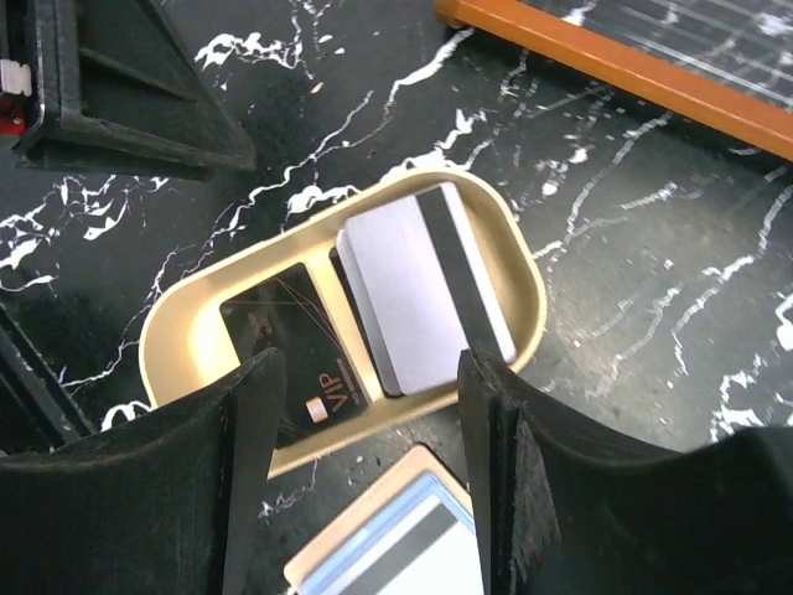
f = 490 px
remaining TCP advance to the black VIP card at 279,312?
7.9 cm

Compute the lateral displacement of the black VIP card at 279,312 from the center of the fingertips.
5.3 cm left

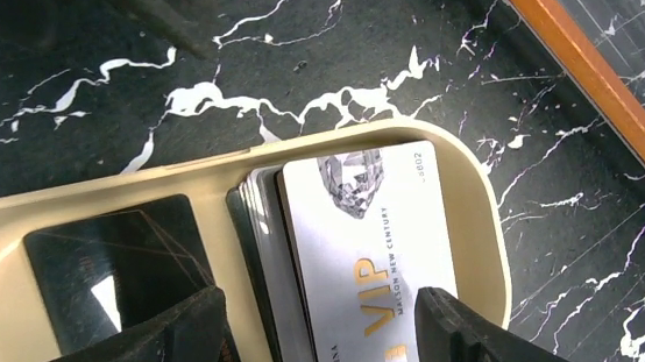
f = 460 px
remaining TCP advance to the black card at 108,270?
1.2 cm

Compute the lateral displacement of the black card at 108,270 from the center of the fingertips.
7.3 cm left

